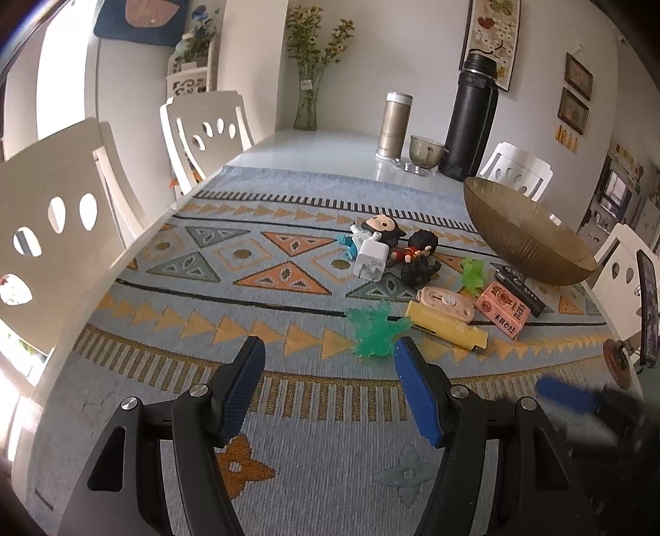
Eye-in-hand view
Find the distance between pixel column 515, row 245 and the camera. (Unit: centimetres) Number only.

23.5

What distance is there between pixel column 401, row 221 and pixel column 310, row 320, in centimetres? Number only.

21.6

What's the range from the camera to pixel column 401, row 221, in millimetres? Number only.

338

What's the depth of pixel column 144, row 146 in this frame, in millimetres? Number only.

728

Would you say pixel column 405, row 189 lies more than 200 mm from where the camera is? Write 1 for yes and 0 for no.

1

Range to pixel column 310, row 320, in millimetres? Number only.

192

